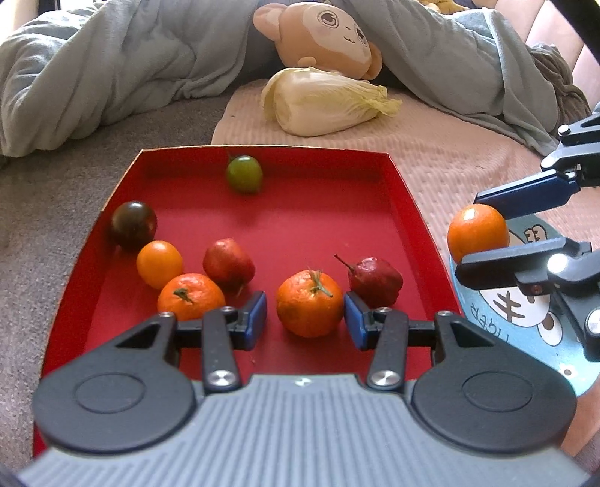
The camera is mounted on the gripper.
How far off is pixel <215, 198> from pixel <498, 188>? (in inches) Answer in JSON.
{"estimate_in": 8.3}
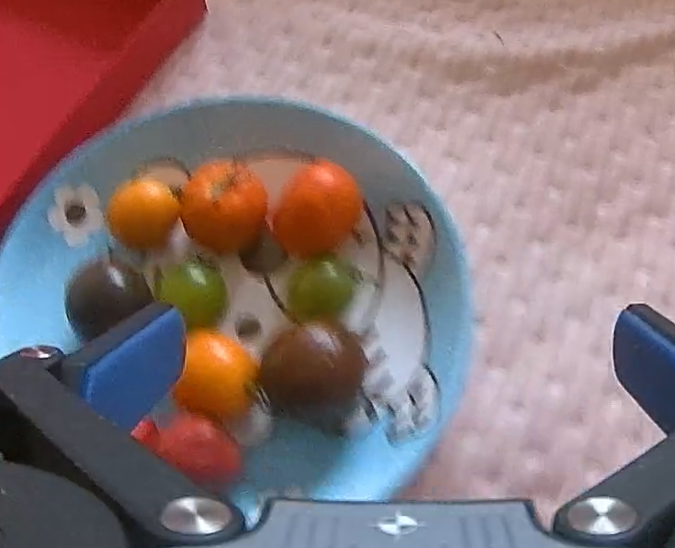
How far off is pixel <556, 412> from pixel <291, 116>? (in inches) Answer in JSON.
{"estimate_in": 6.8}
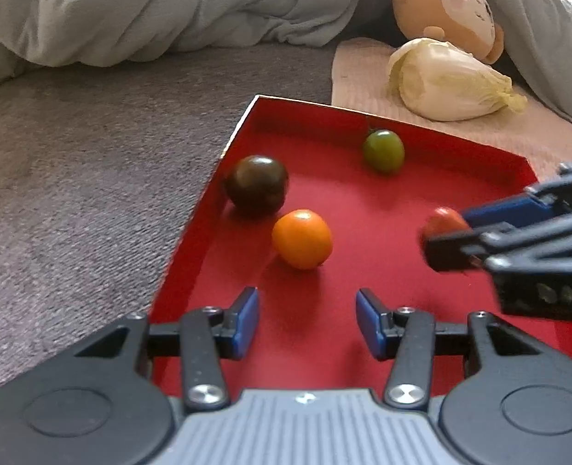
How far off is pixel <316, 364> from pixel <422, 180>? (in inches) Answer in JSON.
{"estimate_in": 6.5}
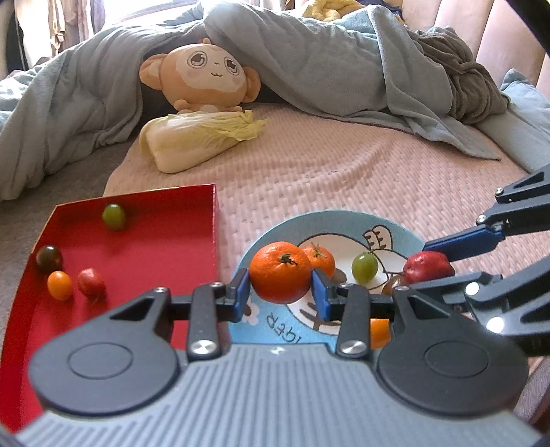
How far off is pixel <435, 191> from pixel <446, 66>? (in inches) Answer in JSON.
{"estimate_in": 16.6}
